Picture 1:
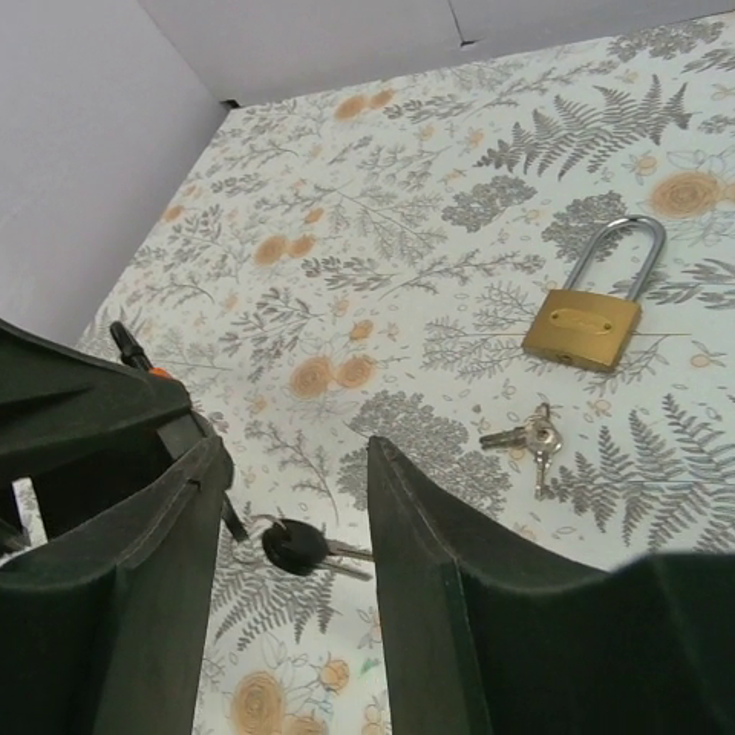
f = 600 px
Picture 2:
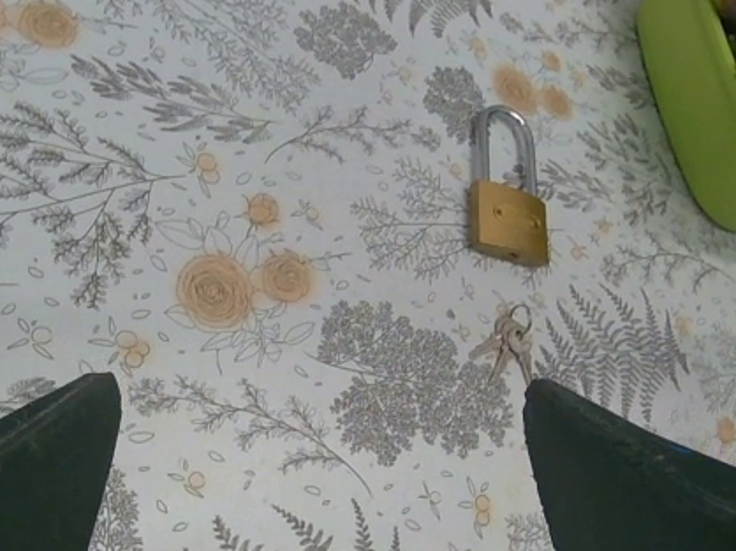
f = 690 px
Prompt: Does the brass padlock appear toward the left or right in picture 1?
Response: Right.

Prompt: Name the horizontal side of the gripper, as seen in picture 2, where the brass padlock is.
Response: Right.

